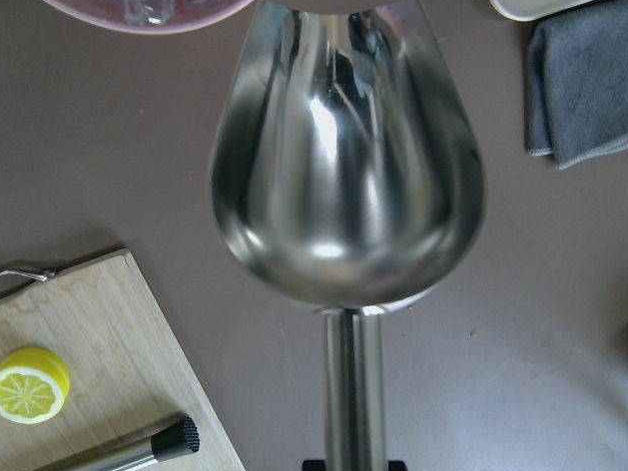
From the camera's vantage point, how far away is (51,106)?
0.35m

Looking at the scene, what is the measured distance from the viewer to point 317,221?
4.90 inches

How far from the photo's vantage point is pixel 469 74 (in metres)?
0.38

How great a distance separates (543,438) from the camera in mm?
535

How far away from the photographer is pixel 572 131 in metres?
0.40

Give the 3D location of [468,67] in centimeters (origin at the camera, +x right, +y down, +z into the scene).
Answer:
(12.8, -14.0, 38.3)

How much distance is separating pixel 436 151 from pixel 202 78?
0.889ft

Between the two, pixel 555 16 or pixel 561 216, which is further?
pixel 561 216

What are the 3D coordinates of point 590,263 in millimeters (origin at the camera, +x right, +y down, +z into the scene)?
(278, 29, 464)

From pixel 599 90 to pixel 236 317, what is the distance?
0.38 metres

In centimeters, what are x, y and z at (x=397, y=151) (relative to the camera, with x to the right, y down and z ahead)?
(2.4, -2.4, 13.1)

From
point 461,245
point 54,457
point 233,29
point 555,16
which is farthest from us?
point 54,457

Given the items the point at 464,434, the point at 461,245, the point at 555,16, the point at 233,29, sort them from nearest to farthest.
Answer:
1. the point at 461,245
2. the point at 233,29
3. the point at 555,16
4. the point at 464,434

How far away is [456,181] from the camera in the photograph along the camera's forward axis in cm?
13.6

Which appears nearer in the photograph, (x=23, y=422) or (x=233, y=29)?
(x=233, y=29)

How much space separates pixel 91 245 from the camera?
38.7 centimetres

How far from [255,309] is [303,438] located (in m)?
0.16

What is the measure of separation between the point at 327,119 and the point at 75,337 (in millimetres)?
355

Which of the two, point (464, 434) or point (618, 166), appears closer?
point (618, 166)

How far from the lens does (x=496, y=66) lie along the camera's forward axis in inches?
15.18

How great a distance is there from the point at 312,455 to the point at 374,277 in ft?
1.43

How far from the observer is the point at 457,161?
0.14m

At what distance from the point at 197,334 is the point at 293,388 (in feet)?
0.37
